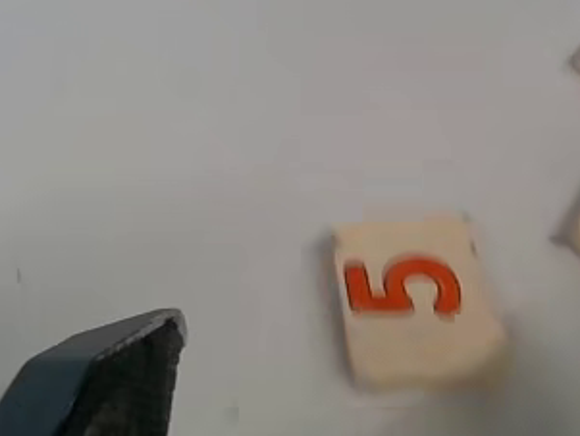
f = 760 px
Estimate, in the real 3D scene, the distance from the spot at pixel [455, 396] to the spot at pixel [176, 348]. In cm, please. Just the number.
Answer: 5.3
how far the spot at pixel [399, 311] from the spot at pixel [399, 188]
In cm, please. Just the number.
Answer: 3.6
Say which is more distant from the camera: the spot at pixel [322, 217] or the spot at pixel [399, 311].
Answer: spot at pixel [322, 217]
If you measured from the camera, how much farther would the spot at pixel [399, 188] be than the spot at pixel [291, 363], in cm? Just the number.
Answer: 3.1
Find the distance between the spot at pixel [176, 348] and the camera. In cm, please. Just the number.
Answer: 10.0
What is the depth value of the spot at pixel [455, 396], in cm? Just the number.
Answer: 12.8
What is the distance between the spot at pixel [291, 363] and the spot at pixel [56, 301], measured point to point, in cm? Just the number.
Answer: 4.4
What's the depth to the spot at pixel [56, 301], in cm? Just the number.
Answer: 14.0
